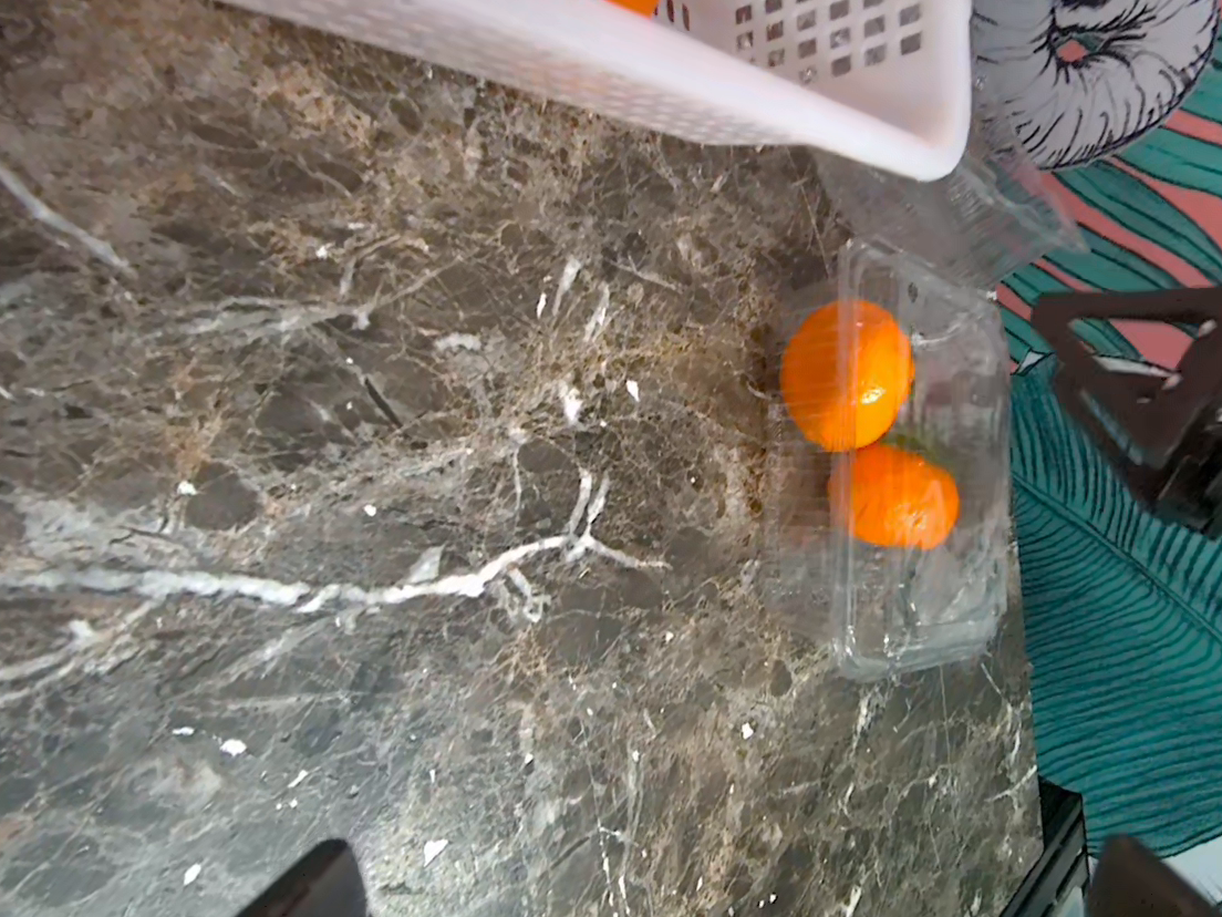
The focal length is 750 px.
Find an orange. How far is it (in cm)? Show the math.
Location: (845, 360)
Endpoints: (789, 344), (901, 405)
Size in the image = √((901 - 789)² + (405 - 344)²) = 128 px
Actual size ≈ 5.7 cm
Distance = focal length · actual size / size in the image = 750 · 5.7 / 128 = 33.4 cm
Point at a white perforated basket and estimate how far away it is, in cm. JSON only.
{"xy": [800, 38], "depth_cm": 30.4}
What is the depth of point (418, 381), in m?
0.23
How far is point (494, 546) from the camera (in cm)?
25.1
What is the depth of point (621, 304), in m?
0.29
